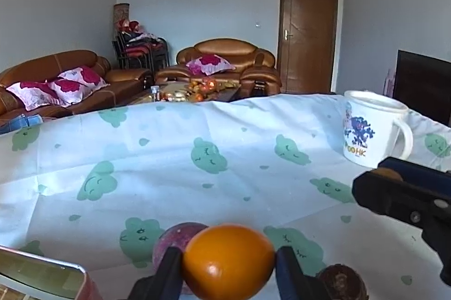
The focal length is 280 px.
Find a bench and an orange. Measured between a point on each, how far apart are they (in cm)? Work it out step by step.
Bench: at (237, 163), depth ≈ 37.4 cm
Orange: at (228, 264), depth ≈ 10.4 cm
Offset in the image plane ≈ 5.8 cm
Depth offset = 37.4 - 10.4 = 27.0 cm
Total distance = sqrt(offset in the image plane^2 + depth offset^2) = sqrt(5.8^2 + 27.0^2) = 27.6 cm
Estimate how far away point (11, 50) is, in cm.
197.0
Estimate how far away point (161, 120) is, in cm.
37.8
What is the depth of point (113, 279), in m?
0.196
